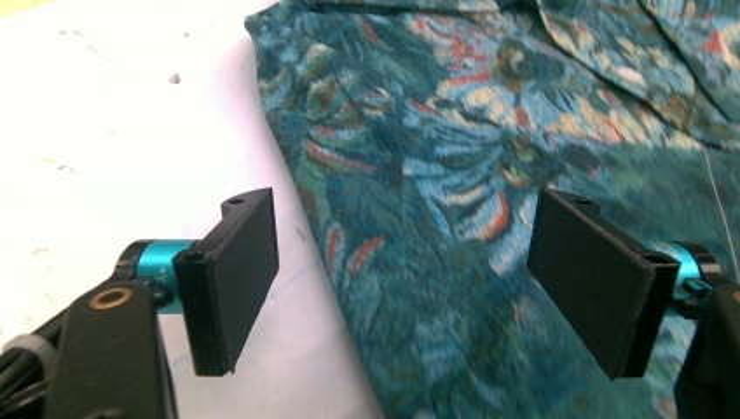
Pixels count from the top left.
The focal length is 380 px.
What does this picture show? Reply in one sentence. It shows a black two-jawed gripper held open above a patterned dark teal cloth lying on a white surface.
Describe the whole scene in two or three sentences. A dark green-blue fabric with a pattern of leaves and flowers in light blue, cream and red is spread over the right side of a white surface, with folds along the top. The white surface on the left has a few small specks and marks on it. Two black gripper jaws with teal parts reach in from the left and right edges.
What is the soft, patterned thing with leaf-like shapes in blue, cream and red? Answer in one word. Fabric
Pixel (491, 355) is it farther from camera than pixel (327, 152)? No.
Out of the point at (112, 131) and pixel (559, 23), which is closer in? point at (112, 131)
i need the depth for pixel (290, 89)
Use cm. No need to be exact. 16
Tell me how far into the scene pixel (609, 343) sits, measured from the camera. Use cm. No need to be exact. 7
